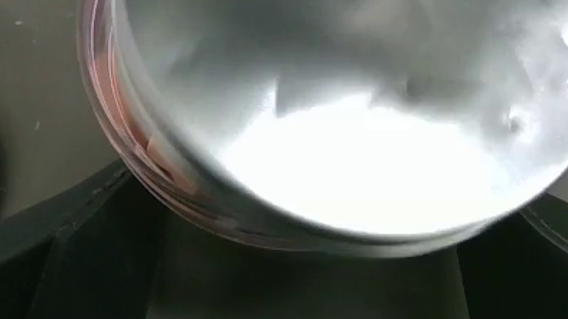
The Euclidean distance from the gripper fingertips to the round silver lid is 74mm.
